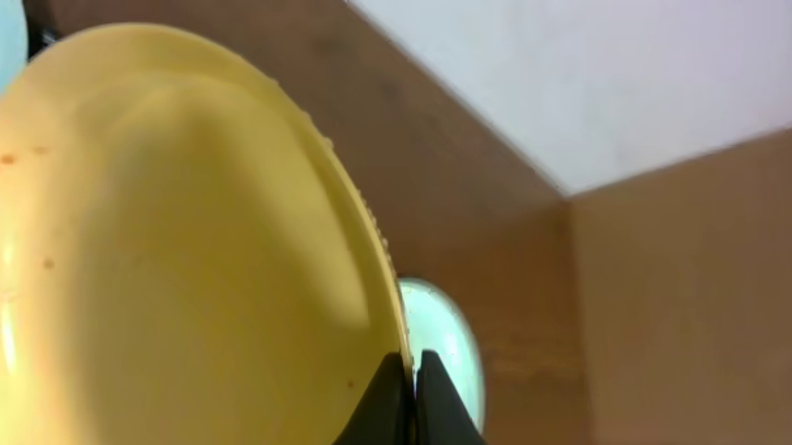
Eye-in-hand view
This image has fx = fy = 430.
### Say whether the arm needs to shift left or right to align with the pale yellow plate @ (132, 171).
The answer is left.

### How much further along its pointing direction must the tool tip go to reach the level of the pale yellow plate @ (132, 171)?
2.2 in forward.

